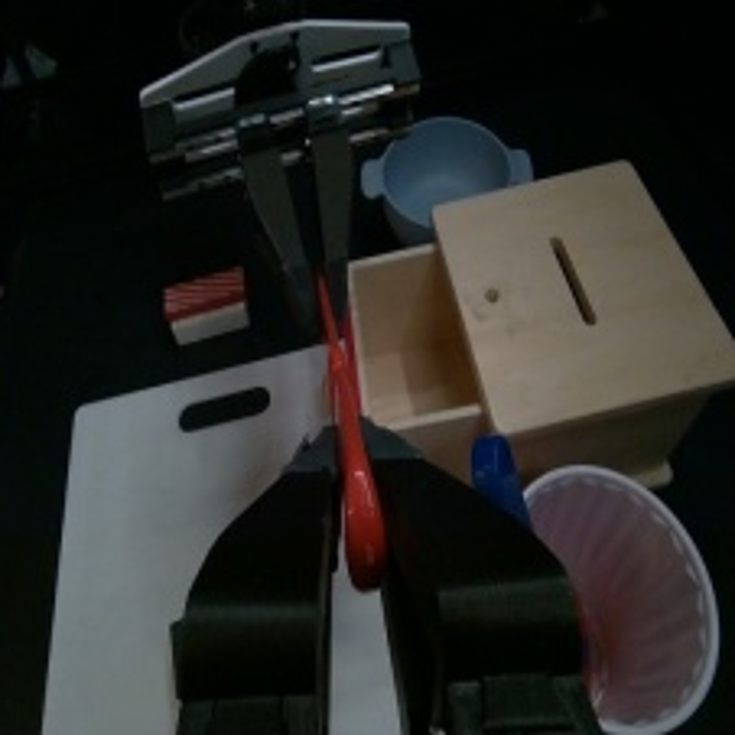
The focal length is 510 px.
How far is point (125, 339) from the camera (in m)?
0.50
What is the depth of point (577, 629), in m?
0.07
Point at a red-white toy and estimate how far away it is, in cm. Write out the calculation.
Position in the image: (206, 300)
Edge pixels: (166, 319), (244, 297)
Span in pixels = sqrt((244 - 166)**2 + (319 - 297)**2) = 81 px
Actual span ~ 7.5 cm
Depth = focal length * actual span / span in pixels = 510 * 7.5 / 81 = 47.2 cm
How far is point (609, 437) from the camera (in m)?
0.33
